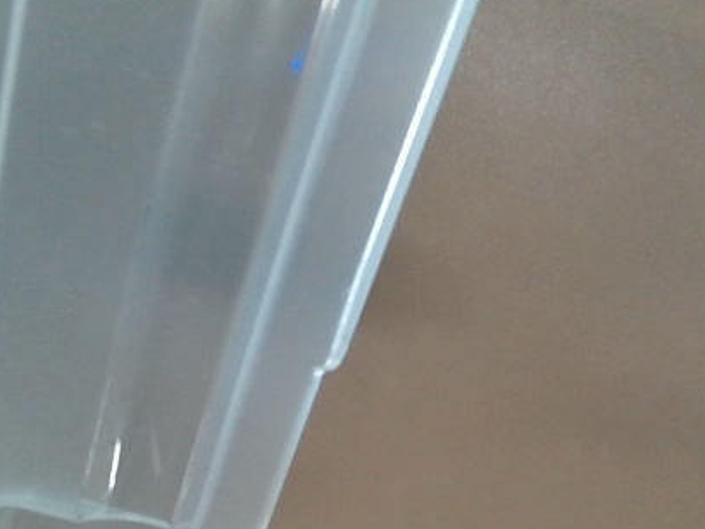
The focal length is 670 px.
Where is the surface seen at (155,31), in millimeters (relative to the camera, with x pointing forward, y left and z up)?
(268, 75, 89)

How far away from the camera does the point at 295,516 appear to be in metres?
0.34

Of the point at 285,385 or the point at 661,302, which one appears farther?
the point at 661,302

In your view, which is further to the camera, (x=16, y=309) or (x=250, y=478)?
(x=16, y=309)

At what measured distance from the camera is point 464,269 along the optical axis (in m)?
0.30

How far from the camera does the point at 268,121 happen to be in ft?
0.92

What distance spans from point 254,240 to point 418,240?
72 millimetres

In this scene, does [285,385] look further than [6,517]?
No

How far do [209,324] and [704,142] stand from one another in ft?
0.76

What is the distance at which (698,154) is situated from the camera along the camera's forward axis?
11.20 inches

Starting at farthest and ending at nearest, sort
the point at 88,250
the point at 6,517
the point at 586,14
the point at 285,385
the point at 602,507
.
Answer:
the point at 602,507 > the point at 6,517 > the point at 88,250 > the point at 586,14 > the point at 285,385

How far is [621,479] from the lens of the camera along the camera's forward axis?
1.115ft

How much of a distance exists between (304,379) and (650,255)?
0.23 metres

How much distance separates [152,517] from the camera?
0.33m

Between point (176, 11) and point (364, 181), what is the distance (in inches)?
7.29

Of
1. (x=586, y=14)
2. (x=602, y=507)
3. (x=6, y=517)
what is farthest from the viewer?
(x=602, y=507)

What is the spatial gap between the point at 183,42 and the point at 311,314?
0.18m

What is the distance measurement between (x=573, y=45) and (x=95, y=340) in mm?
240

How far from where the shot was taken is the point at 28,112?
27.7cm

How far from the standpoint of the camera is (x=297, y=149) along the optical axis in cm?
28.3

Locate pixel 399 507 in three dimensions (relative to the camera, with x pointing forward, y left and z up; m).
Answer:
(0.344, -0.025, -0.129)

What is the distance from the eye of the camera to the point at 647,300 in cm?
30.7

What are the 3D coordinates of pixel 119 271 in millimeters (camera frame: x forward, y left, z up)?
(295, 101, -4)
